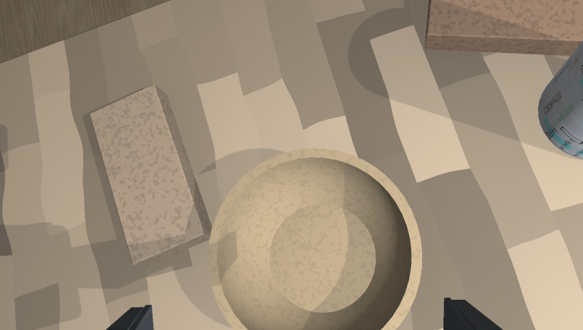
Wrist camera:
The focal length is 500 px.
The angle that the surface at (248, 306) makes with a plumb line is 20°.
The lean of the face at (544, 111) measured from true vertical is 0°.
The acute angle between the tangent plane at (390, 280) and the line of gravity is 33°.
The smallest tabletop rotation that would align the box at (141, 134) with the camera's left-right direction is 68°.
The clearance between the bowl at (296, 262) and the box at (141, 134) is 2.0cm.
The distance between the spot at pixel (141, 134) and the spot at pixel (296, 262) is 12.0cm.
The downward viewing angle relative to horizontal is 73°.
